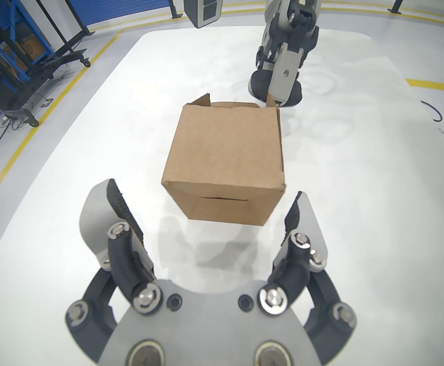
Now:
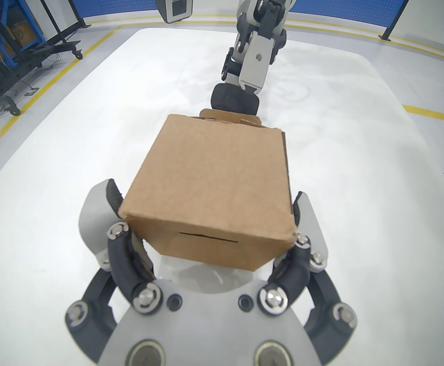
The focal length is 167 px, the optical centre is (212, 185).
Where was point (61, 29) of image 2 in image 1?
[67, 40]
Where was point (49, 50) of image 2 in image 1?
[58, 61]
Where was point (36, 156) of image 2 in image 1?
[69, 159]
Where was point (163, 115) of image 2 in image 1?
[175, 114]
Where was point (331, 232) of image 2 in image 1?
[336, 207]
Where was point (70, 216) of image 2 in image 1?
hidden
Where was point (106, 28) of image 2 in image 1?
[109, 33]
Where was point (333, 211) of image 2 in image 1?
[337, 187]
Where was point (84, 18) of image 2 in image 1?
[88, 25]
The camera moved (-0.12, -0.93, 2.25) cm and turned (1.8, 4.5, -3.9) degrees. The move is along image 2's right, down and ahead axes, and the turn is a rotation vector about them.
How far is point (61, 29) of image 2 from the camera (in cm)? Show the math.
Same point in image 1: (67, 40)
Lens distortion: too large to triangulate
Depth ≈ 209.0 cm
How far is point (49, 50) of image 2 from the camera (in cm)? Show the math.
Same point in image 1: (58, 61)
Lens distortion: too large to triangulate
Depth ≈ 155.2 cm
